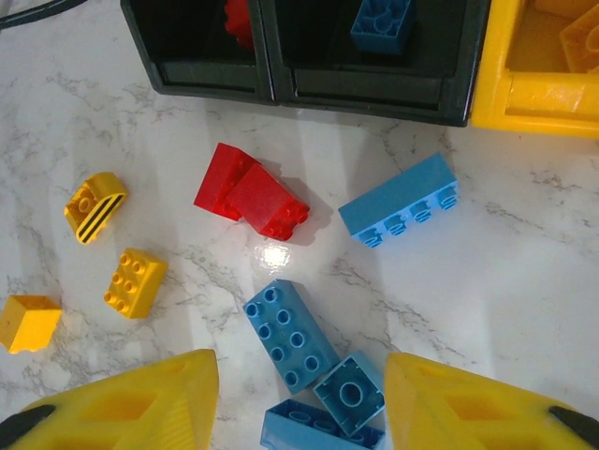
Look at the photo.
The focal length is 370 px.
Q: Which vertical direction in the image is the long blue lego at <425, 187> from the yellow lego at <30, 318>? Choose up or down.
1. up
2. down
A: 1
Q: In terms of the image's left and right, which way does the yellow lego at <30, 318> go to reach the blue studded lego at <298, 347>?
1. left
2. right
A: 2
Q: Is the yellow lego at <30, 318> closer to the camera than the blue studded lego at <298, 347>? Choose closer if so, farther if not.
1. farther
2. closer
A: 1
